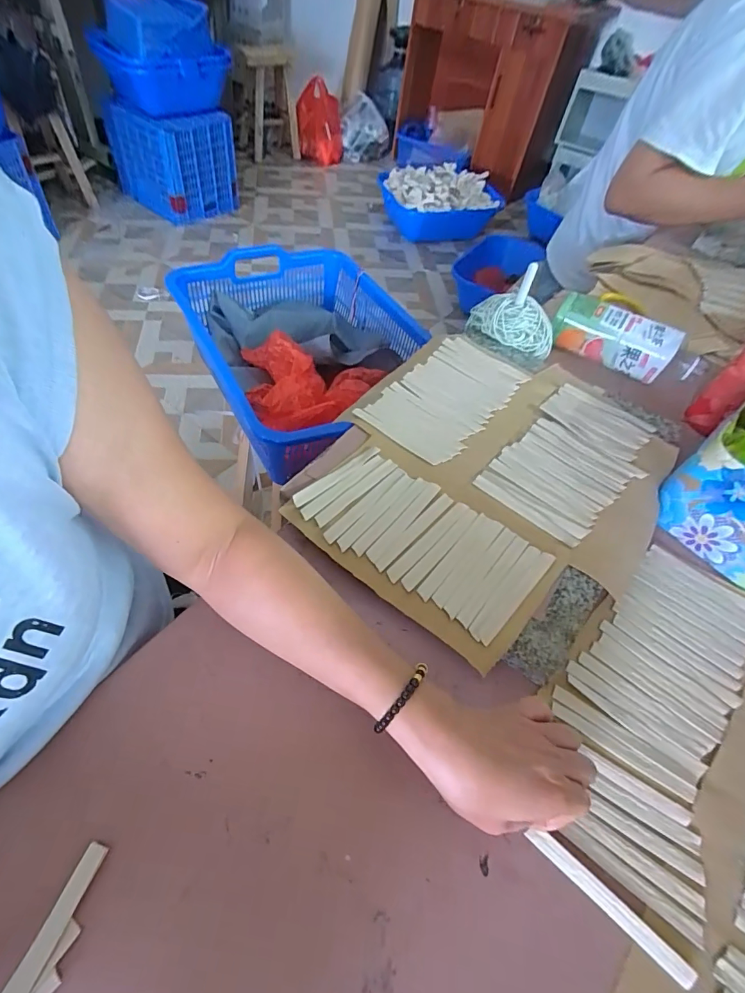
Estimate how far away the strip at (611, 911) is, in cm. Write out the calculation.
Endpoints: (534, 831), (694, 985)
Physical size ≈ 15.1 cm
Size in the image = sqrt((694 - 534)^2 + (985 - 831)^2) = 222 px
Focal length ≈ 440 px
Depth = focal length * physical size / size in the image = 440 * 15.1 / 222 = 29.9 cm
